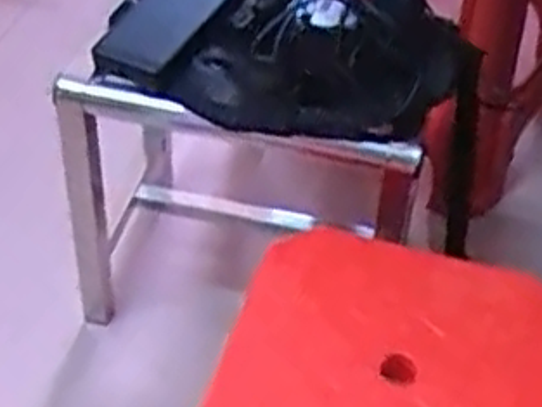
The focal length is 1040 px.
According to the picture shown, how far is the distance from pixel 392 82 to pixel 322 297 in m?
0.20

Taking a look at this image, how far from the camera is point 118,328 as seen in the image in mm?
1133

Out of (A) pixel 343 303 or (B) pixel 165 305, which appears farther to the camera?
(B) pixel 165 305

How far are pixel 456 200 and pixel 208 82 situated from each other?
40.6 cm

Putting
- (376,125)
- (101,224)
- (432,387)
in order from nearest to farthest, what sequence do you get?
(432,387) < (376,125) < (101,224)

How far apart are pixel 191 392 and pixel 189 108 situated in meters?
0.36

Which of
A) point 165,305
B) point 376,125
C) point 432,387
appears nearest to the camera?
point 432,387

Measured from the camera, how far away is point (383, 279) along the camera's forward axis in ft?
2.62

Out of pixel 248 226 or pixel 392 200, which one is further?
pixel 248 226

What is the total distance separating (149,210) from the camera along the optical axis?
1153mm

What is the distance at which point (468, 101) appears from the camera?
3.505ft

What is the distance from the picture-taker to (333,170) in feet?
4.11

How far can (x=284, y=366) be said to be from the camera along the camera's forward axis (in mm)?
752

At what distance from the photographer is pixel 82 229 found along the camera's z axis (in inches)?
40.56

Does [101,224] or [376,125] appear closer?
[376,125]

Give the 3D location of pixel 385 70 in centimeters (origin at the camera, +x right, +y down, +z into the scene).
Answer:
(9.6, -11.3, 88.0)

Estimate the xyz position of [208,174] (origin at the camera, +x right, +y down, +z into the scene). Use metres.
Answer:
(-0.079, -0.038, 1.331)

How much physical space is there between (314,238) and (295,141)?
0.08 metres

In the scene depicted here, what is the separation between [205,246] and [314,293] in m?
0.40

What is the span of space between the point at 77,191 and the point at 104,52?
17.4cm

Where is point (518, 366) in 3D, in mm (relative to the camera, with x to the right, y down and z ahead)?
(181, 119, 761)

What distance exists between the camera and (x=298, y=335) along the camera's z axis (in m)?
0.77

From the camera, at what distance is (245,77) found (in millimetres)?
870
